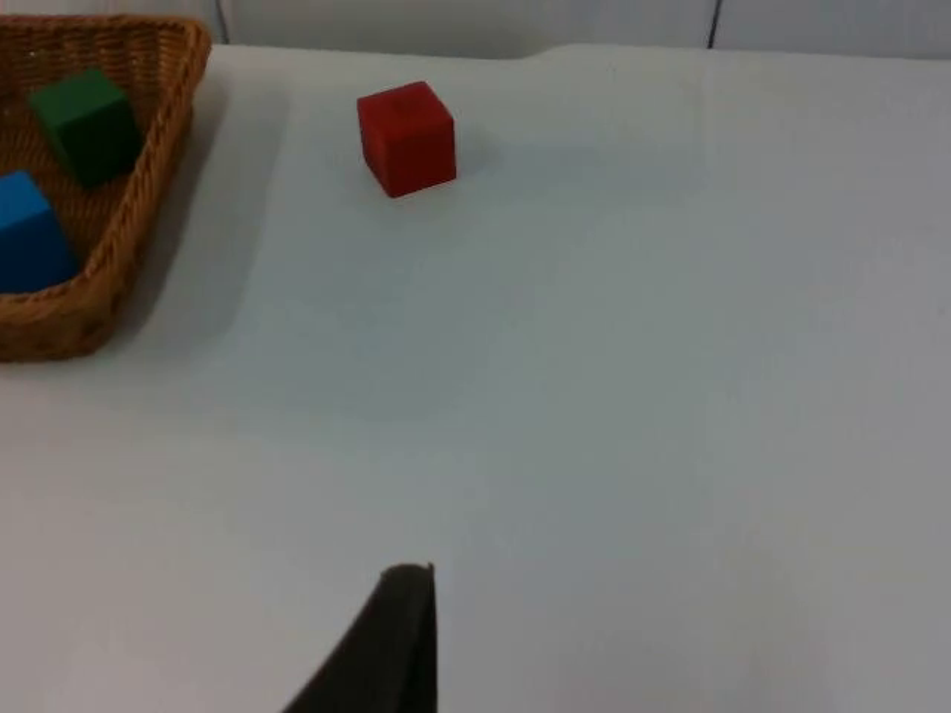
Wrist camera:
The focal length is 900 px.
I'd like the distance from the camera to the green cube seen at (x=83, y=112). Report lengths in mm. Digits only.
573
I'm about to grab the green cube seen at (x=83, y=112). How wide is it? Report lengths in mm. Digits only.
55
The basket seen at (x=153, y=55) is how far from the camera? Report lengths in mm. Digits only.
649
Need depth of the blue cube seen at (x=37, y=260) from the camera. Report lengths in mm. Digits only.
524
